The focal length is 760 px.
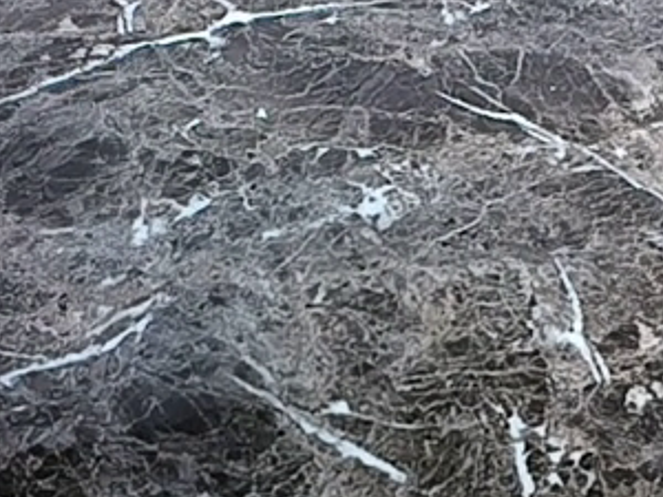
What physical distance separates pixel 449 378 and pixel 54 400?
17.4cm

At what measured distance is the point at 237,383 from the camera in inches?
12.55

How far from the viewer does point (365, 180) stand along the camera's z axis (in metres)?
0.390

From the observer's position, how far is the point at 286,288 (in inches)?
13.71

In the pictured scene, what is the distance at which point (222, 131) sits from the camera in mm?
399

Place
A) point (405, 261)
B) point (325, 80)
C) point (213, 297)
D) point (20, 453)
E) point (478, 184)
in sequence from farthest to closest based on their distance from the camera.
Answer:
1. point (325, 80)
2. point (478, 184)
3. point (405, 261)
4. point (213, 297)
5. point (20, 453)

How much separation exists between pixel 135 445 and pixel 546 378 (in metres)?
0.186

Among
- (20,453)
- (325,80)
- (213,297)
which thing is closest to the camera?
(20,453)

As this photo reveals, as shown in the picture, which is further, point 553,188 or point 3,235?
point 553,188

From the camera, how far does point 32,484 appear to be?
0.927 feet

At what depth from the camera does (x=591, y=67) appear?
0.471 meters

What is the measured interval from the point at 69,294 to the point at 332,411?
13.1 centimetres

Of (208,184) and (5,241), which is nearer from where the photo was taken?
(5,241)

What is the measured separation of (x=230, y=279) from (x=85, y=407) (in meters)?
0.089

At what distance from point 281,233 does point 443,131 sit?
11.5cm

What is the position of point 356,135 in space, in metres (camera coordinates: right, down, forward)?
(0.013, -0.061, 0.407)

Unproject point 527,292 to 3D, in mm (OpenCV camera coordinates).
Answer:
(96, 21, 362)

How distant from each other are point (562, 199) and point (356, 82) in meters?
0.133

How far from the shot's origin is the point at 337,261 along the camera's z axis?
1.180 ft

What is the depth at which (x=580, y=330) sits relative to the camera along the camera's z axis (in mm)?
354

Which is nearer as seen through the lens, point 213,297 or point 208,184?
point 213,297

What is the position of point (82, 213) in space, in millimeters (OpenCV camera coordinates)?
(-122, -19, 360)

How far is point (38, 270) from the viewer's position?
1.114 ft
